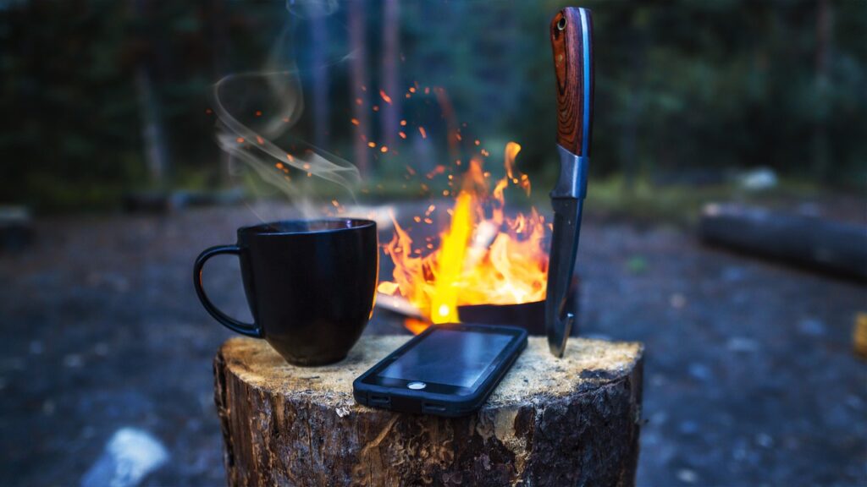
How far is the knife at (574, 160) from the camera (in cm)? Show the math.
Edges: (570, 6), (563, 354)
True size across the line of sight ~ 22.4 cm
Size in pixels = sqrt((570 - 563)**2 + (354 - 6)**2) = 348 px
Focal length ~ 880 px
Depth = focal length * true size / size in pixels = 880 * 22.4 / 348 = 56.6 cm
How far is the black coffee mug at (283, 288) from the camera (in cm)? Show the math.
Edges: (194, 289), (377, 289)
True size across the line of sight ~ 11.6 cm
Size in pixels = 377 - 194 = 183 px
Depth = focal length * true size / size in pixels = 880 * 11.6 / 183 = 55.8 cm
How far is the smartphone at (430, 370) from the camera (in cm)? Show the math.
Edges: (354, 398), (526, 332)
True size across the line of sight ~ 11.4 cm
Size in pixels = sqrt((526 - 354)**2 + (398 - 332)**2) = 184 px
Depth = focal length * true size / size in pixels = 880 * 11.4 / 184 = 54.5 cm
